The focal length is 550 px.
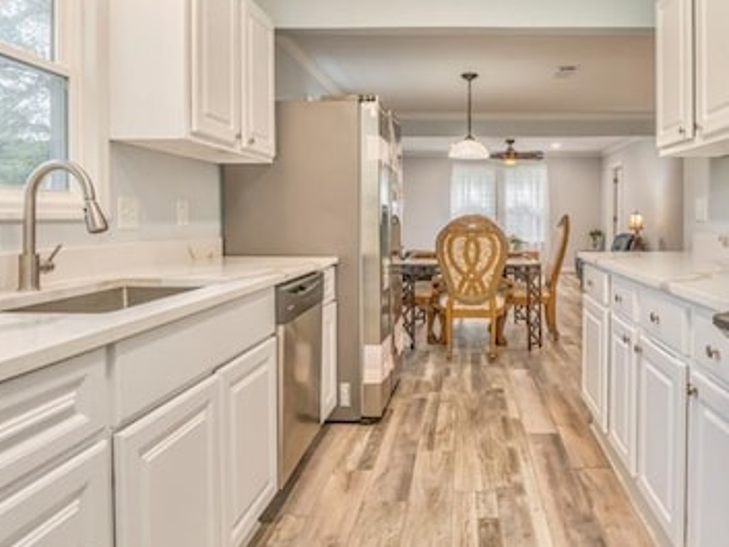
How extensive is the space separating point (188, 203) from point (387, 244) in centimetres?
110

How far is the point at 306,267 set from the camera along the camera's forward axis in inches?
99.4

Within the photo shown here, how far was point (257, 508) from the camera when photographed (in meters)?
1.91

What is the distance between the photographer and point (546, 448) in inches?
102

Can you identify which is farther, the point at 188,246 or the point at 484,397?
the point at 484,397

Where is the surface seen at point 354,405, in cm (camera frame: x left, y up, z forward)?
(3, -72, 314)

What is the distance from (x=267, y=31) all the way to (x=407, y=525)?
2.36m

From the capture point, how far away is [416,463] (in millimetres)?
2564

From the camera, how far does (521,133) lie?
23.5ft

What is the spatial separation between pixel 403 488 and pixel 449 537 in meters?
0.42

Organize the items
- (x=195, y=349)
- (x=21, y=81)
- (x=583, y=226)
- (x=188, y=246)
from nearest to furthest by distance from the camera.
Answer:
1. (x=195, y=349)
2. (x=21, y=81)
3. (x=188, y=246)
4. (x=583, y=226)

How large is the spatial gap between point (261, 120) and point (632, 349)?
198cm

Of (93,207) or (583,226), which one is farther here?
(583,226)

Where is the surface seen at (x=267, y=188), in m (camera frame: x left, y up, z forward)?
(0.50, 0.47, 3.13)

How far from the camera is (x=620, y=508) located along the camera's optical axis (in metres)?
2.01

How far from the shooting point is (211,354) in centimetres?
159

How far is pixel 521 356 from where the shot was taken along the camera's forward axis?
4503 millimetres

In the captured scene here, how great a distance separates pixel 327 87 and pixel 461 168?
19.5 feet

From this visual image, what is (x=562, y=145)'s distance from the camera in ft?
31.3

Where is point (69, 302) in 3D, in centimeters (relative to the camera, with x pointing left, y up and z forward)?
(84, -8, 178)

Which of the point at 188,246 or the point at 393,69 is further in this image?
the point at 393,69

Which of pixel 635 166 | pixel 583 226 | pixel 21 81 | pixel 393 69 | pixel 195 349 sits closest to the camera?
pixel 195 349

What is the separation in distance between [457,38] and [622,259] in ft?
7.15
